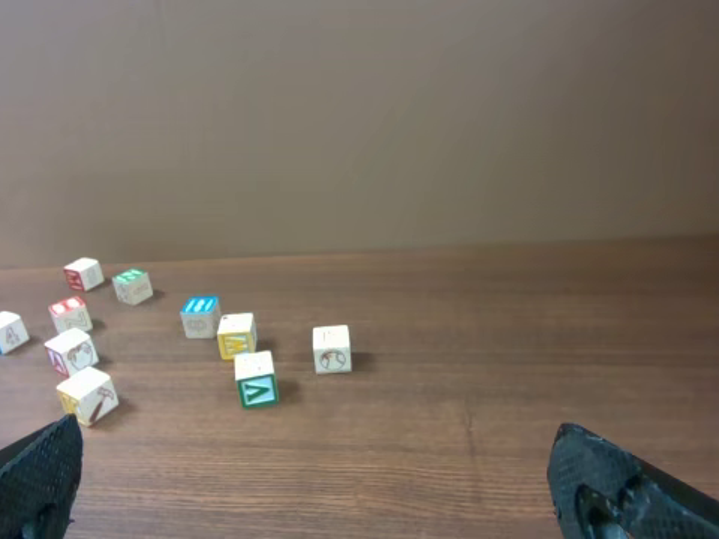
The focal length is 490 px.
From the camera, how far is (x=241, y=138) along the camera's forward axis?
0.57 metres

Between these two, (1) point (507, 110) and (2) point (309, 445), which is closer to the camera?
(2) point (309, 445)

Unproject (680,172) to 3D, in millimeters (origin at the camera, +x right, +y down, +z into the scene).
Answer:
(365, -110, 585)

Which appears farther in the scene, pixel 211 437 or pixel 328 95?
pixel 328 95

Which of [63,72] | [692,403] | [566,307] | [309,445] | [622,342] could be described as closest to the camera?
[309,445]

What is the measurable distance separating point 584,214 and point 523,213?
72 millimetres

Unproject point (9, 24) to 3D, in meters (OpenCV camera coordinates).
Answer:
(-0.394, -0.277, 0.509)

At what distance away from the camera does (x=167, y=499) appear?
0.30 meters

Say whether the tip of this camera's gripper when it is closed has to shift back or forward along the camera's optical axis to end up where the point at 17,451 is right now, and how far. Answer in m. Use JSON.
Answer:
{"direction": "back", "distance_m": 0.022}

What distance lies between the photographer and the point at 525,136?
568 millimetres

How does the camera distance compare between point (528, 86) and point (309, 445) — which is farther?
point (528, 86)

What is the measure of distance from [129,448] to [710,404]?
41.2 centimetres

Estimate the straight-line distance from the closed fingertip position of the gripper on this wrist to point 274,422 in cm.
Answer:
27.8

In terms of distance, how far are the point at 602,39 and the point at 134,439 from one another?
0.58 meters

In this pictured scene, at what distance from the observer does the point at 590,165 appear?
1.908 ft

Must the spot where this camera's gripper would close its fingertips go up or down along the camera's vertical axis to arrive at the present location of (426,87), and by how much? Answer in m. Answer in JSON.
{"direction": "up", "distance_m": 0.235}

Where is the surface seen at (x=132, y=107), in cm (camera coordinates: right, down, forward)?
(-26.8, -19.2, 55.0)

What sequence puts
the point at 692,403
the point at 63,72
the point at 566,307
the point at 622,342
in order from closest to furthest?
the point at 692,403
the point at 622,342
the point at 566,307
the point at 63,72

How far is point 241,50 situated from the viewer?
0.52 m

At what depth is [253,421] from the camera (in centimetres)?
35.8

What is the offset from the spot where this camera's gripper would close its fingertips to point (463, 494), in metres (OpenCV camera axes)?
(0.071, 0.101, 0.202)

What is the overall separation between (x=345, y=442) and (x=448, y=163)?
1.192 ft

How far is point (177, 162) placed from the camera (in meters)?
0.58

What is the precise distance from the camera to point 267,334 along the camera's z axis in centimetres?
46.3

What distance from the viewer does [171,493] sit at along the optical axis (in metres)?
0.30

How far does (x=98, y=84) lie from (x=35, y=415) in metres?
0.38

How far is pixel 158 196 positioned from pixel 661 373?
0.56m
